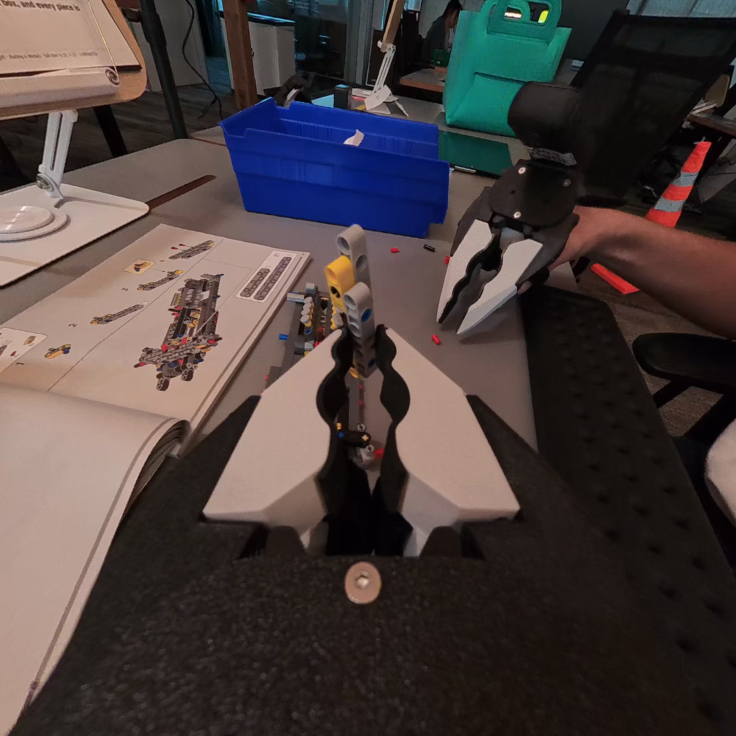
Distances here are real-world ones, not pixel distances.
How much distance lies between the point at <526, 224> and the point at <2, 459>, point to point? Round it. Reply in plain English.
0.40 m or so.
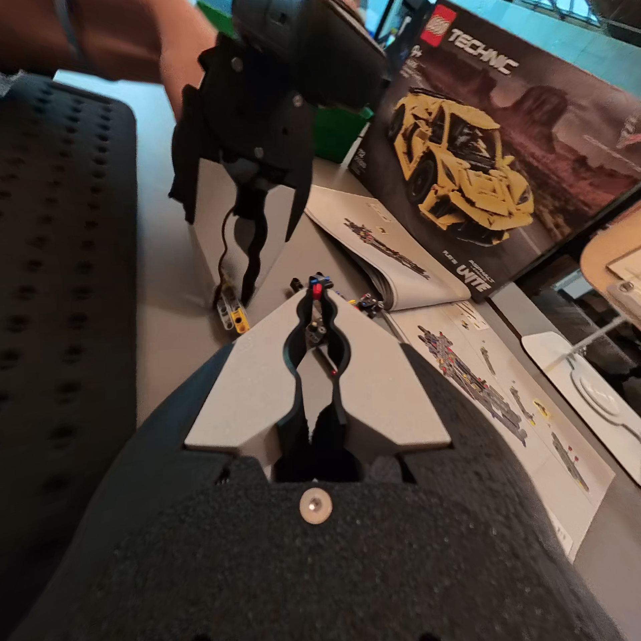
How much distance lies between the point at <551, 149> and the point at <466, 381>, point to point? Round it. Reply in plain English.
0.31 m or so.
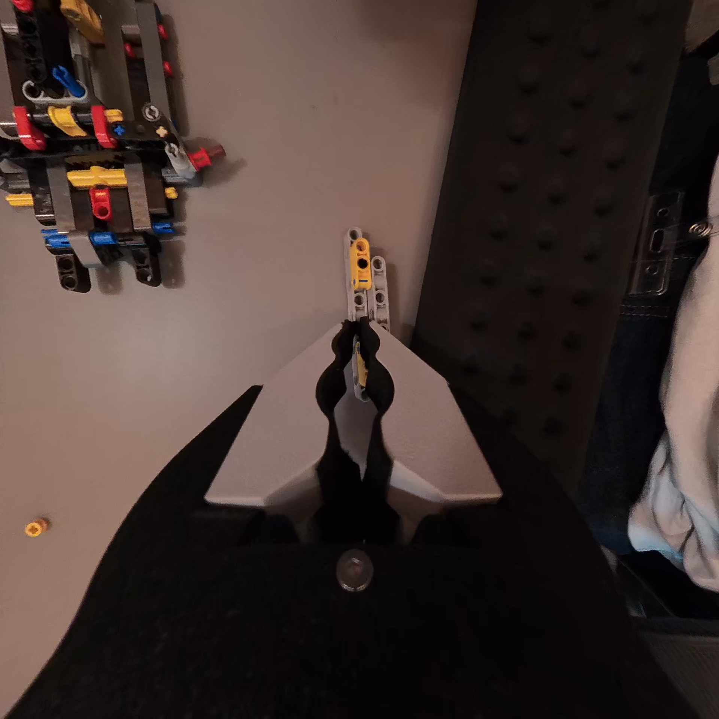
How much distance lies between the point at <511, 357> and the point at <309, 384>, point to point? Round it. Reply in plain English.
0.10 m or so.
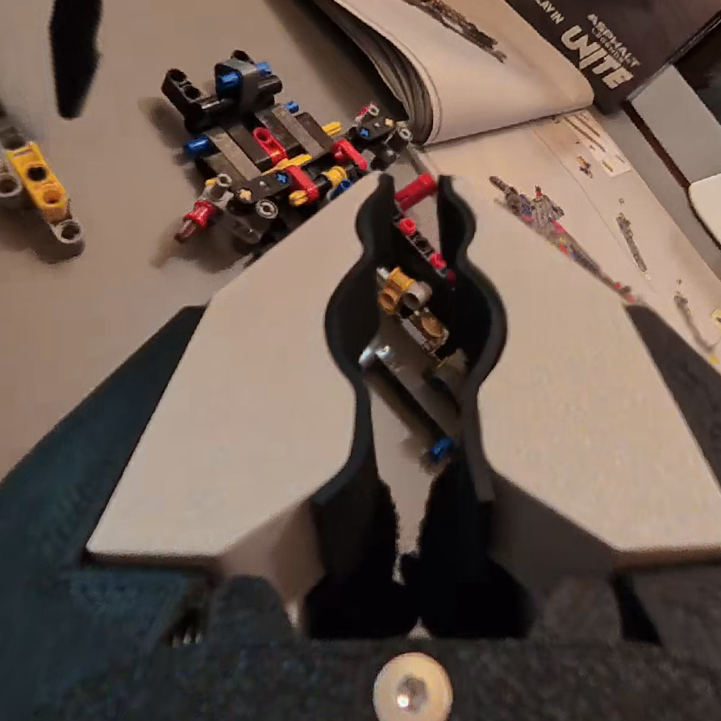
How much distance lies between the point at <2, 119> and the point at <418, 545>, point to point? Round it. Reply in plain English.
0.18 m or so.
